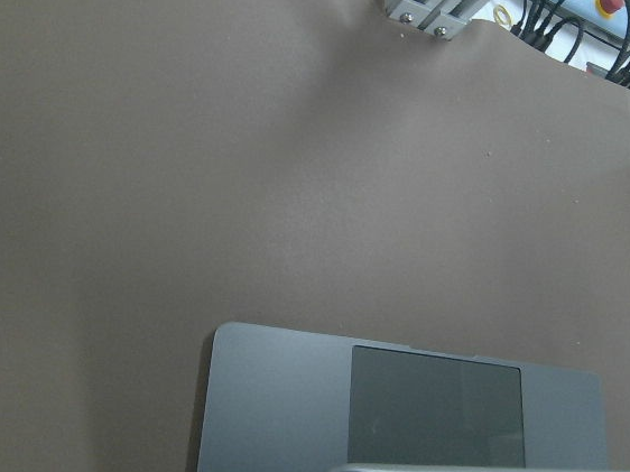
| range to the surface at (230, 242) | 12 inches. |
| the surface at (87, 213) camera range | 11 inches. |
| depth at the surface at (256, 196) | 13 inches. |
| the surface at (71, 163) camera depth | 11 inches. |
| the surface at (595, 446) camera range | 15 inches. |
